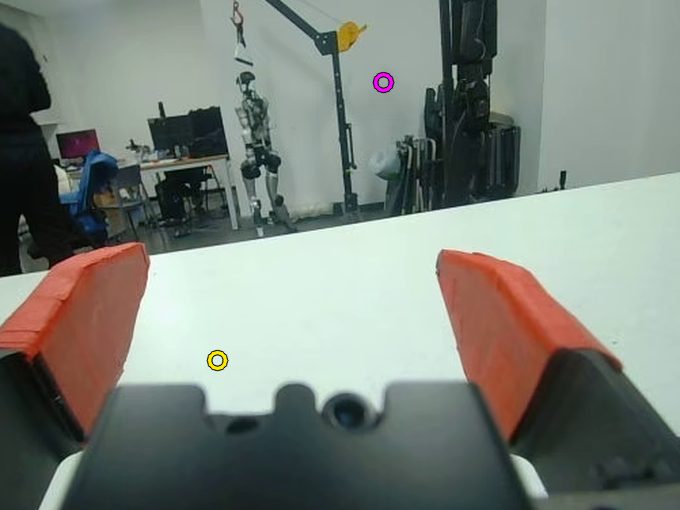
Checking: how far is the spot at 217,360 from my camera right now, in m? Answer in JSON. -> {"value_m": 0.31}
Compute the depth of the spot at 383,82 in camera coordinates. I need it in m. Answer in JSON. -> {"value_m": 3.43}
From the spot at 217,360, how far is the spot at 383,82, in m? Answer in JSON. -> {"value_m": 3.47}
